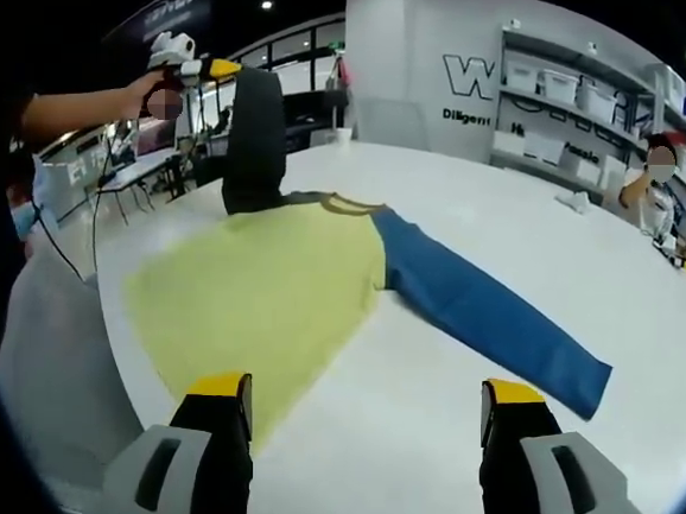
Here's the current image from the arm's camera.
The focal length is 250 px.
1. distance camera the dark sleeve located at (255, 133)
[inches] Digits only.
13.7
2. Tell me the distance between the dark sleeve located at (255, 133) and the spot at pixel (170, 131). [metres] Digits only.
0.558
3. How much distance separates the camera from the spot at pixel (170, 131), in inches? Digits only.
24.0
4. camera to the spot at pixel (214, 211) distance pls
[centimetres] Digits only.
50.8
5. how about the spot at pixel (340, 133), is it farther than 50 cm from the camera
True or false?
true
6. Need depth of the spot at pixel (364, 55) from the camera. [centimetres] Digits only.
206.2
